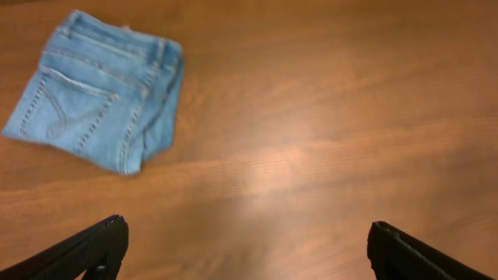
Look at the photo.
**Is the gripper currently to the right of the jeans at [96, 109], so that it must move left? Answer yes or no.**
yes

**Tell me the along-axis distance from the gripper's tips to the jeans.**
31.2 cm

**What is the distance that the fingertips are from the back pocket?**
43.8 cm

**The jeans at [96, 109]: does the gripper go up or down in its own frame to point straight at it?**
down

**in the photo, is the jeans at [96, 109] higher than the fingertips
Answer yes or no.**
yes

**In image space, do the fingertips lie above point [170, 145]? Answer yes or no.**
no

